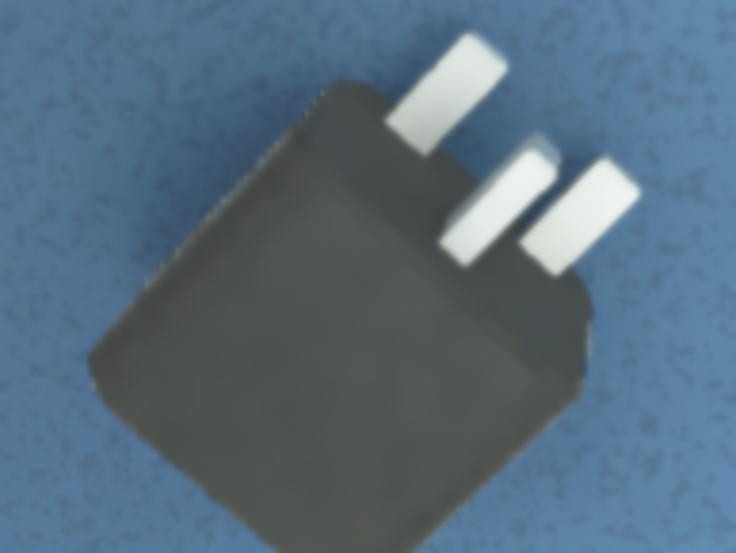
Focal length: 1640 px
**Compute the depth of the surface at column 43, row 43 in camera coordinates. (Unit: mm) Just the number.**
212

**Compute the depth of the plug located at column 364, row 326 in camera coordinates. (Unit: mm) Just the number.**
179

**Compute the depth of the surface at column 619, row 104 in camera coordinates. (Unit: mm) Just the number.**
202

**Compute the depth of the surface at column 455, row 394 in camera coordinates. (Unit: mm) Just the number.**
180

